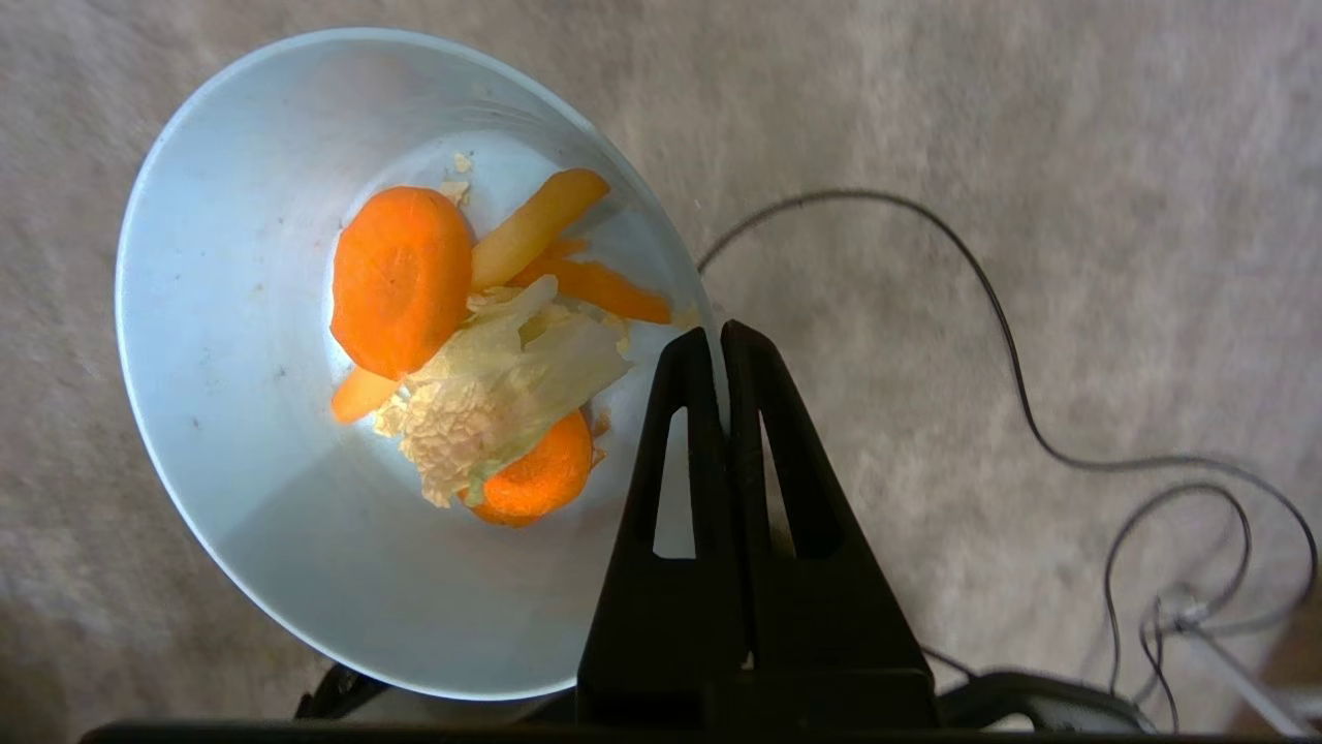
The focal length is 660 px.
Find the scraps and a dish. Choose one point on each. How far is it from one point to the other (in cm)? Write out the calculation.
Scraps: pixel (466, 342), depth ≈ 13.8 cm
Dish: pixel (238, 342), depth ≈ 14.2 cm
Difference in the image plane ≈ 5.1 cm
Depth difference = 14.2 − 13.8 = 0.4 cm
Distance = √(difference in the image plane² + depth difference²) = √(5.1² + 0.4²) = 5.1 cm
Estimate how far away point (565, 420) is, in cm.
14.1
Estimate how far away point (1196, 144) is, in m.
0.657
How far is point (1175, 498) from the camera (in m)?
0.859
